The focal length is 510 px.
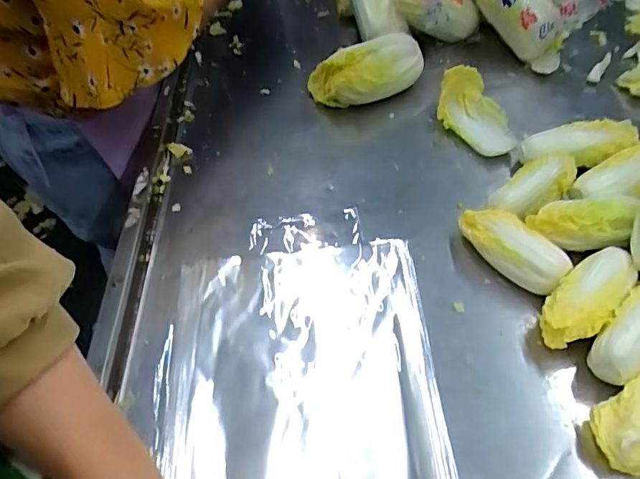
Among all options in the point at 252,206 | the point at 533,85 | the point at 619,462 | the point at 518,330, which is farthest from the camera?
the point at 533,85

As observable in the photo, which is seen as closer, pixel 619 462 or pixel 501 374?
pixel 619 462

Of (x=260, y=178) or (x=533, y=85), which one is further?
(x=533, y=85)

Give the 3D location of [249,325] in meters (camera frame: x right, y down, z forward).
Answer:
(-0.068, 0.084, 0.494)

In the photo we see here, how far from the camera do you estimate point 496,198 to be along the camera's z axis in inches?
20.75

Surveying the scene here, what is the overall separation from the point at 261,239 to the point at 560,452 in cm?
34.1

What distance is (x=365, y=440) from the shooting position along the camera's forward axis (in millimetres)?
413

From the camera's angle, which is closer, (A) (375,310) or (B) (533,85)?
(A) (375,310)

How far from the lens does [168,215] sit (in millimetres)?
602

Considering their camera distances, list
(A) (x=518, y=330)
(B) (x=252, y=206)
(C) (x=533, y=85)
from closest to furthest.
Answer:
1. (A) (x=518, y=330)
2. (B) (x=252, y=206)
3. (C) (x=533, y=85)

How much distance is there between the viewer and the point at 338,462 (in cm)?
40.3

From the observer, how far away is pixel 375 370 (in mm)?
453

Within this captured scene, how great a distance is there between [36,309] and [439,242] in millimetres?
380

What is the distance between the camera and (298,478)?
0.398 meters

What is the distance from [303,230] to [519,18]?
42.2cm

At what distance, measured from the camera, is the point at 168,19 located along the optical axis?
0.548 meters

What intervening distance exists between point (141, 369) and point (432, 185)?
14.64 inches

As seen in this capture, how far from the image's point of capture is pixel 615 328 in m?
0.415

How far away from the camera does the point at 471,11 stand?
0.743 metres

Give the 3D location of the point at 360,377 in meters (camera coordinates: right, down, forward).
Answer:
(0.036, 0.123, 0.455)

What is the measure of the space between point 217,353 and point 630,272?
379 millimetres

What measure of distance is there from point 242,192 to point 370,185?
0.156 m

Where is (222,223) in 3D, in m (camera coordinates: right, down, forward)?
(-0.112, -0.019, 0.588)
